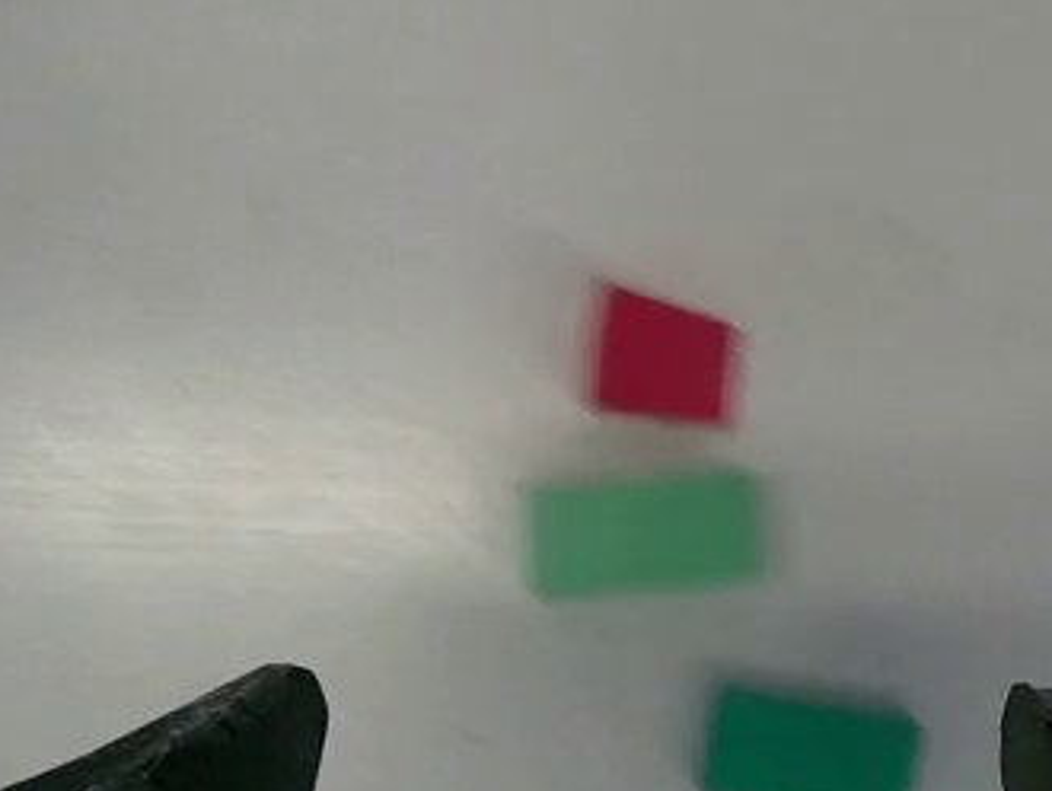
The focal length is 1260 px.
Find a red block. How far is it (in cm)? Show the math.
Position in the image: (664, 362)
Edge pixels: (657, 415), (669, 304)
Apparent size = √((669 - 657)² + (415 - 304)²) = 112 px
True size ≈ 3.0 cm
Distance = focal length · true size / apparent size = 1260 · 3.0 / 112 = 33.8 cm
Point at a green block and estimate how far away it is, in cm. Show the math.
Position in the image: (674, 527)
Edge pixels: (530, 541), (759, 523)
Apparent size = √((759 - 530)² + (541 - 523)²) = 230 px
True size ≈ 5.9 cm
Distance = focal length · true size / apparent size = 1260 · 5.9 / 230 = 32.3 cm
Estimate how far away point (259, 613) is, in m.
0.34
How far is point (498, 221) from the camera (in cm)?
34.1
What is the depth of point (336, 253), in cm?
33.6
